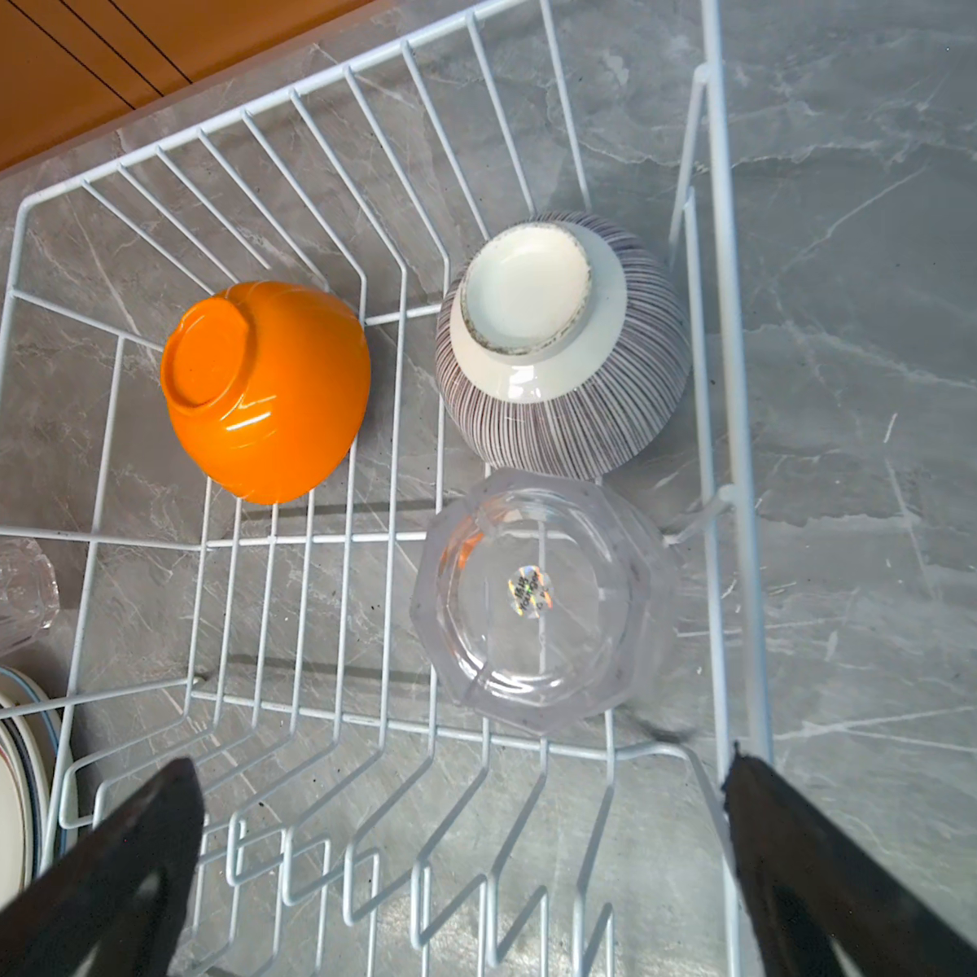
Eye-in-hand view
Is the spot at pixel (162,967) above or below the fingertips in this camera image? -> Below
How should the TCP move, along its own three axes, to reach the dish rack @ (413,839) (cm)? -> Left: 2.2 cm; down: 17.7 cm; forward: 9.9 cm
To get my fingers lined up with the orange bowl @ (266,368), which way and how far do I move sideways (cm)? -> Left: 8.7 cm
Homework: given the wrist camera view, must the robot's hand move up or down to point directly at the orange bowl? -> Up
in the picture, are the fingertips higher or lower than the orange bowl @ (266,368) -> Lower
